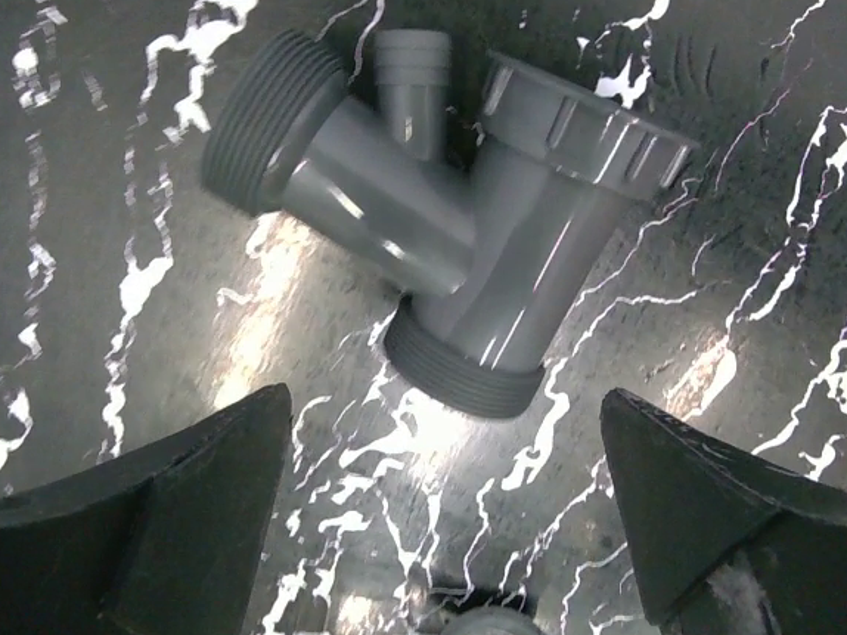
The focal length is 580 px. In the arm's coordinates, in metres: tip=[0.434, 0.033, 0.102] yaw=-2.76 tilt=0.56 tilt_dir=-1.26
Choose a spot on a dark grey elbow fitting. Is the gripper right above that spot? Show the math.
Dark grey elbow fitting: at (490, 250)
Spot straight below the gripper: (440, 349)
Error right in the picture ≈ 0.015 m
Error up in the picture ≈ 0.032 m
Picture right, in the arm's axes = (cos(yaw), sin(yaw)) = (cos(-2.76), sin(-2.76)) = (-0.928, -0.372)
Picture up, in the arm's axes = (-sin(yaw), cos(yaw)) = (0.372, -0.928)
Move = error right × picture right + error up × picture up = 0.015 × (-0.928, -0.372) + 0.032 × (0.372, -0.928) = (-0.002, -0.035) m
New position = tip + move = (0.434, 0.033) + (-0.002, -0.035) = (0.432, -0.002) m
Length of the move = √((-0.002)² + (-0.035)²) = 0.035 m
Lined up (within 0.02 m)? 0.035 ≥ 0.02, so no
